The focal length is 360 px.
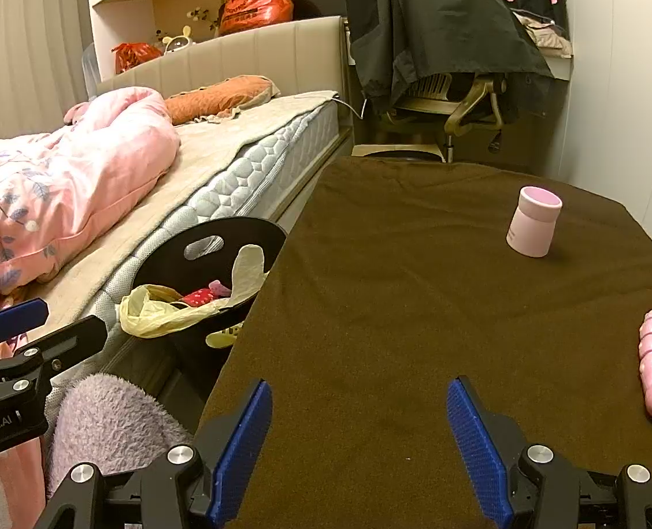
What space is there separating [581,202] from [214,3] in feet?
7.46

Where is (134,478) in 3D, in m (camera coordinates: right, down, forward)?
(-0.050, 0.051, 0.068)

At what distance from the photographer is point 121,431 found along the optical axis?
0.947 feet

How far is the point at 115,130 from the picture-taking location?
0.57 metres

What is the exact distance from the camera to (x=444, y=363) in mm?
248

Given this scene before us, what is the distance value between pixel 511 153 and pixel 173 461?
195.6 cm

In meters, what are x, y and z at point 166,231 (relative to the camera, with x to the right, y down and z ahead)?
(-0.243, -0.054, 0.507)

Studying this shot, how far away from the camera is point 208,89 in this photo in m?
1.30

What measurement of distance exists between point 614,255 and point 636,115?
65.6 centimetres

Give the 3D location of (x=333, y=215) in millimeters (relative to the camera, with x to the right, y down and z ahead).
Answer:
(8, -60, 435)

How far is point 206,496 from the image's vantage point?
0.06 metres

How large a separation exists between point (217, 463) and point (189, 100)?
1.43 metres

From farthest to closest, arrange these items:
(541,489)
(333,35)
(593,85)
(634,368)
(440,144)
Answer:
1. (440,144)
2. (333,35)
3. (593,85)
4. (634,368)
5. (541,489)

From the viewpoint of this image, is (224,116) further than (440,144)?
No

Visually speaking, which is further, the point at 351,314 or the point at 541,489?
the point at 351,314

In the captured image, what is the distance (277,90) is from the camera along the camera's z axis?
135.6 cm

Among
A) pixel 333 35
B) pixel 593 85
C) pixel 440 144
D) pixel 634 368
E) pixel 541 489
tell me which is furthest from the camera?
pixel 440 144

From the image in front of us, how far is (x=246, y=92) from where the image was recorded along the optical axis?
121.9 centimetres

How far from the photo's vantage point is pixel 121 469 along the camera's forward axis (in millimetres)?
255

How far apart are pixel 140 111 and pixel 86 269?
666 millimetres

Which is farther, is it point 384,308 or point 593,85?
point 593,85

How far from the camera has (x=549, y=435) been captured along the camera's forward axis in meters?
0.19

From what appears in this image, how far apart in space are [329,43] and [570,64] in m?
0.97
